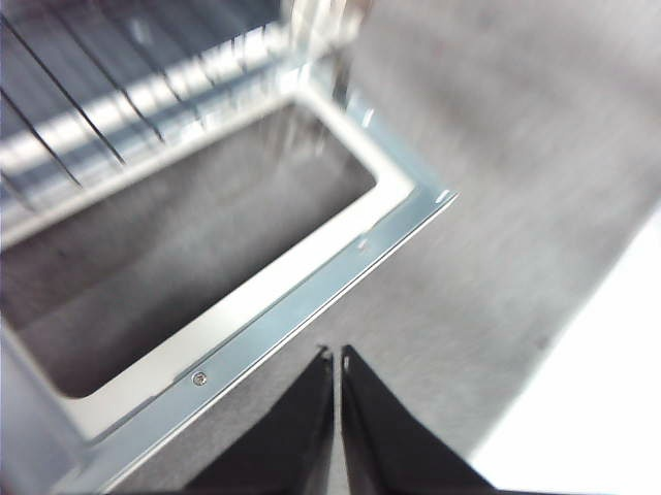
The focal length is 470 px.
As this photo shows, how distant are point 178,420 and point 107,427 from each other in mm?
31

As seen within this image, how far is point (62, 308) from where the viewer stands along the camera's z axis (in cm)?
27.1

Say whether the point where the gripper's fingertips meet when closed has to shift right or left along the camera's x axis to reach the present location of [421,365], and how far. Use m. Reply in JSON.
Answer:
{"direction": "right", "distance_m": 0.056}

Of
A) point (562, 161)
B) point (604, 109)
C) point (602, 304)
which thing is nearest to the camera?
point (602, 304)

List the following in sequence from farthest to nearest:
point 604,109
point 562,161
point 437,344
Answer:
point 604,109 → point 562,161 → point 437,344

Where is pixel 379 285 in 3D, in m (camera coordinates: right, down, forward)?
(0.030, 0.027, 0.340)

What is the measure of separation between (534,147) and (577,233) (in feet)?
0.306

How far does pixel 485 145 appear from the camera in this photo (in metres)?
0.434

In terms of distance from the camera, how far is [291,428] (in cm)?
8.0

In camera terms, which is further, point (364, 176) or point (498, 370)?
point (364, 176)

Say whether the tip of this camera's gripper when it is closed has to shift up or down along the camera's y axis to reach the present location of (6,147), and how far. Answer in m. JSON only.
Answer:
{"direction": "up", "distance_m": 0.083}

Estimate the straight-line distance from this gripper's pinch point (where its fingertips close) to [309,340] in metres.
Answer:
0.188

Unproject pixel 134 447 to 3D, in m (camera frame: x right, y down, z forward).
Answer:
(-0.093, 0.091, 0.216)

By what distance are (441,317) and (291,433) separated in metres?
0.277

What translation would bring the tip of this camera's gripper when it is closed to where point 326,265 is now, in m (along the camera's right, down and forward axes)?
(-0.008, -0.019, 0.164)

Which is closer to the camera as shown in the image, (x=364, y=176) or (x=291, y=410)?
(x=291, y=410)

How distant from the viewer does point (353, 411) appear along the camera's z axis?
0.087 meters

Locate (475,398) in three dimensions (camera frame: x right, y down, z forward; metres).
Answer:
(0.094, 0.103, 0.321)

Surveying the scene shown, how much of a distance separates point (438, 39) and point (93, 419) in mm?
449

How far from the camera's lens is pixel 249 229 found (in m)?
0.328

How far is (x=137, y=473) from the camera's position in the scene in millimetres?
249

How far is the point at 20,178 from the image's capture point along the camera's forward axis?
0.257 m

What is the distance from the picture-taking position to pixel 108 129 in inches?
11.32

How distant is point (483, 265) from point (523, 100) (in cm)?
20.7

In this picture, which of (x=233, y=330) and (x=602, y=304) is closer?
(x=233, y=330)

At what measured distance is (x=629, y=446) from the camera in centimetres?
33.8

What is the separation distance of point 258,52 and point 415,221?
167 mm
